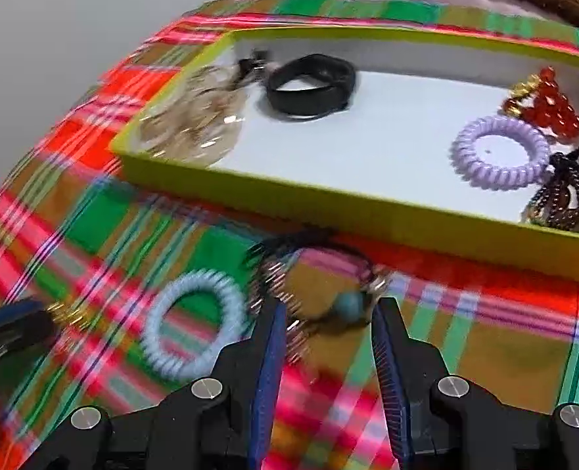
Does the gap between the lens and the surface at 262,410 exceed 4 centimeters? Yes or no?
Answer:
yes
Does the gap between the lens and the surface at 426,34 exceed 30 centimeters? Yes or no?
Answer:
no
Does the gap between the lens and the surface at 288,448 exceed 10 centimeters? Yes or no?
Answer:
yes
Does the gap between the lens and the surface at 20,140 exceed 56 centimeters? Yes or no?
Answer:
yes
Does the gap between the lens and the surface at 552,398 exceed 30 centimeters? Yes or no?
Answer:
no
